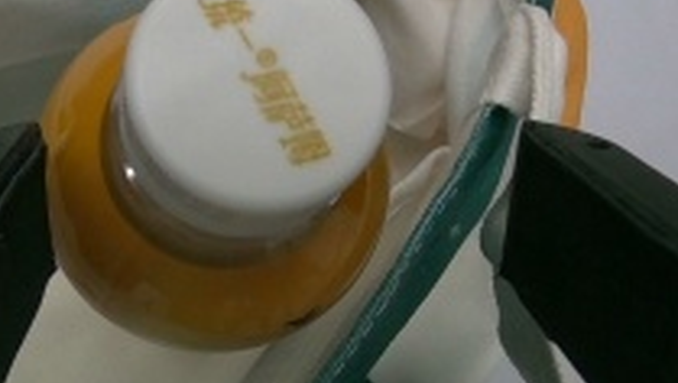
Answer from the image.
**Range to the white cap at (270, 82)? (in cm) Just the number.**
7.5

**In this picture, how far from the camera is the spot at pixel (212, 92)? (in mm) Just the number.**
73

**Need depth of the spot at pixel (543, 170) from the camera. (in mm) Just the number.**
96

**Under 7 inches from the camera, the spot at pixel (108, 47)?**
Yes.

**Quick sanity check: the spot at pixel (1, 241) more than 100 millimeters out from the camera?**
No.

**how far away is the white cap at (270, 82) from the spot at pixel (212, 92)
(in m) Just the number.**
0.006

